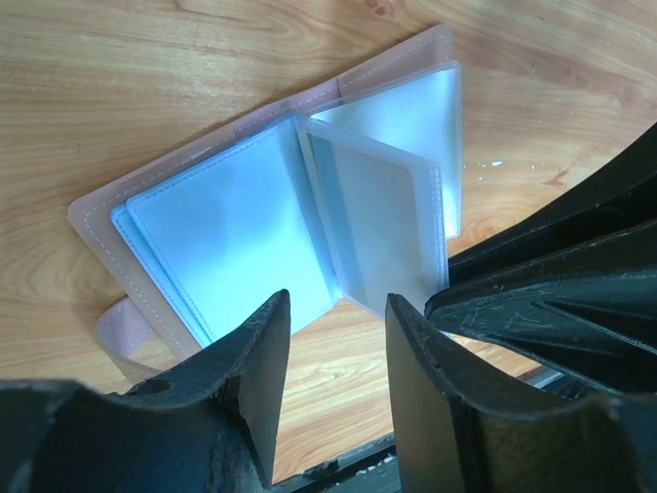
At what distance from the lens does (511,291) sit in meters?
0.135

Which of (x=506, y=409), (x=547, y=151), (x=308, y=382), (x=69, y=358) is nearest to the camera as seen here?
(x=506, y=409)

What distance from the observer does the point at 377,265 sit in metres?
0.170

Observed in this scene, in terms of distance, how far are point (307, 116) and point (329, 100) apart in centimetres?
1.3

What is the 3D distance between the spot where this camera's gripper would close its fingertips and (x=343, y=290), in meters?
0.055

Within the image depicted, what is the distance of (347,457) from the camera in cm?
31.3

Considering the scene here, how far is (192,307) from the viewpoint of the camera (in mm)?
171

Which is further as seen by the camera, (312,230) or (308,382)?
(308,382)

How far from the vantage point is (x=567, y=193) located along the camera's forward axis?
0.145 m

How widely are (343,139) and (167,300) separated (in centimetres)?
8.7

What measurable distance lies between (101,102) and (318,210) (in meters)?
0.084

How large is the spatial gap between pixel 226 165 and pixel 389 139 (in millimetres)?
69

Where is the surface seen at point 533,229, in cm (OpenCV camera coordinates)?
(6.7, -0.6, 14.4)

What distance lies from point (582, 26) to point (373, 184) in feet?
0.594

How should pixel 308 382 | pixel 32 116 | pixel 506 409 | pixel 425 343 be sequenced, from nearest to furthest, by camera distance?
1. pixel 506 409
2. pixel 425 343
3. pixel 32 116
4. pixel 308 382

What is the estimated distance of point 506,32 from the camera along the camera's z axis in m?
0.205

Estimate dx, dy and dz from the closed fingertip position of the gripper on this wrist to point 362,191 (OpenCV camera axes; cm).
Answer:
(0.9, -3.7, 0.1)

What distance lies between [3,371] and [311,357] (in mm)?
134

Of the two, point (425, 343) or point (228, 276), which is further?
point (228, 276)

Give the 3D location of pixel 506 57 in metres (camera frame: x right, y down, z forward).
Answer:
(0.086, -0.092, 0.212)

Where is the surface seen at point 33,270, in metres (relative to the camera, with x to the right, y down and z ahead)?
(-0.093, 0.008, 0.142)

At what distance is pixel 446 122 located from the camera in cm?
19.4

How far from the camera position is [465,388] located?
74 mm

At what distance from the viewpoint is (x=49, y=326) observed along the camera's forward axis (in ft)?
0.501

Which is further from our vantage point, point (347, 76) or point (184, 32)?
point (347, 76)

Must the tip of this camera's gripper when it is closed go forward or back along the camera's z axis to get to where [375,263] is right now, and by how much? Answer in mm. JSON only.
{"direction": "forward", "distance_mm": 21}

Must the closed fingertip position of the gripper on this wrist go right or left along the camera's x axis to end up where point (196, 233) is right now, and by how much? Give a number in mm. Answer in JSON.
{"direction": "left", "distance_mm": 49}
